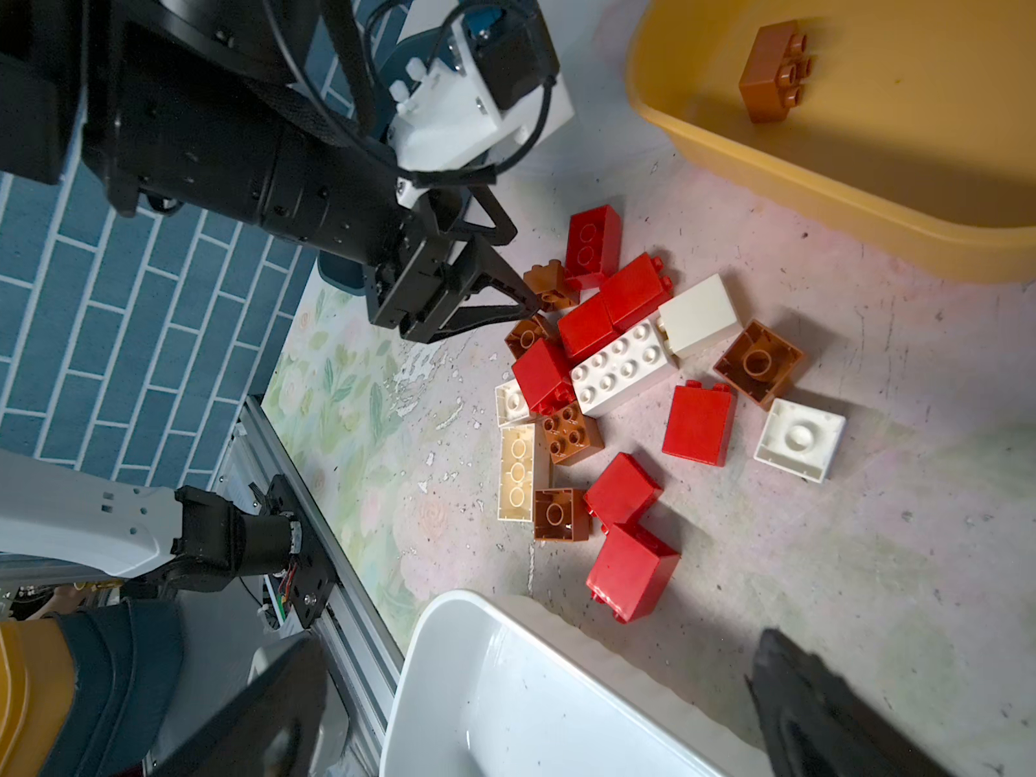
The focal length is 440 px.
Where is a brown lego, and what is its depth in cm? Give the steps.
Location: (756, 365)
Endpoints: (740, 390), (780, 337)
Span in the image = sqrt((780 - 740)^2 + (390 - 337)^2) = 66 px
Real span: about 3.4 cm
Distance = focal length * real span / span in the image = 440 * 3.4 / 66 = 22.7 cm
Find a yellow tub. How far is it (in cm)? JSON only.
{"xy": [959, 141], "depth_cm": 21.0}
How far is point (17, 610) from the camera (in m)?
0.616
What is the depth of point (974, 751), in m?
0.173
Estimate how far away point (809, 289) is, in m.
0.239
